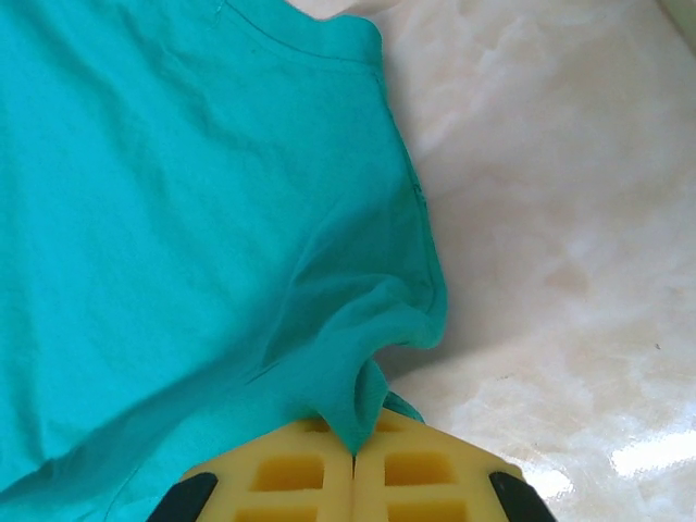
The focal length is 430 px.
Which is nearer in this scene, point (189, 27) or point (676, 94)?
point (676, 94)

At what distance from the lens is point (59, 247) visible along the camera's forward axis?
234mm

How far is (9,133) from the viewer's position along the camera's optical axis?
0.784 feet

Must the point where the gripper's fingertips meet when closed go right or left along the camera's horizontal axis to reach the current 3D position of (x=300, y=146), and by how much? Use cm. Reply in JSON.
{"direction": "left", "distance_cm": 2.1}

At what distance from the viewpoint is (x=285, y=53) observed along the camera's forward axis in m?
0.186

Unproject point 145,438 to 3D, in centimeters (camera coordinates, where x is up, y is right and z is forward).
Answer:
(-8.8, -10.3, 21.5)

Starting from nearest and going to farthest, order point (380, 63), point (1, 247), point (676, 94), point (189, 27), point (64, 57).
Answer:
point (676, 94)
point (380, 63)
point (189, 27)
point (64, 57)
point (1, 247)

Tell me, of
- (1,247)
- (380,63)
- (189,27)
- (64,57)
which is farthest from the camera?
(1,247)

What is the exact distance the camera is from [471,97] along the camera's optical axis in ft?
0.529

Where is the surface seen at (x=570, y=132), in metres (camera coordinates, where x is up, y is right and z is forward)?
(0.047, 0.078, 0.150)

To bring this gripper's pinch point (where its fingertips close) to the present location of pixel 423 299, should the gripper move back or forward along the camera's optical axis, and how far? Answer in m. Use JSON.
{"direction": "forward", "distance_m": 0.072}

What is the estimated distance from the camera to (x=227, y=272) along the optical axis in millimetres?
199

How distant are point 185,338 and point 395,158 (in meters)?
0.131

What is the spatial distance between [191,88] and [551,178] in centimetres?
16.4

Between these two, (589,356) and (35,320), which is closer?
(589,356)

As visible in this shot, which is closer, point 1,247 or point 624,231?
point 624,231

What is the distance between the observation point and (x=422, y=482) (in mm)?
72

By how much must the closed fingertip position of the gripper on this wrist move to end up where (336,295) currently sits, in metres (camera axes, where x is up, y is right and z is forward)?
(0.023, -0.005, 0.084)

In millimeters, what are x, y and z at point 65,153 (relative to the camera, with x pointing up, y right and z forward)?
(60, -152, 228)

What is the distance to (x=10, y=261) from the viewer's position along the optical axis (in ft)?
0.802

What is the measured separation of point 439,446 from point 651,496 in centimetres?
12.1

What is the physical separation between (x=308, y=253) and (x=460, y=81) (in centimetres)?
9.1

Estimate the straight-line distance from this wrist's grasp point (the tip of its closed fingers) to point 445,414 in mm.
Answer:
84

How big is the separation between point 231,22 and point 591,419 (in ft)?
0.721

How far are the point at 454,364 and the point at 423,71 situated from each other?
115mm

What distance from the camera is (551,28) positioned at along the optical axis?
0.151 m

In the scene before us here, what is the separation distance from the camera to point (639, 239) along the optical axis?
0.468 ft
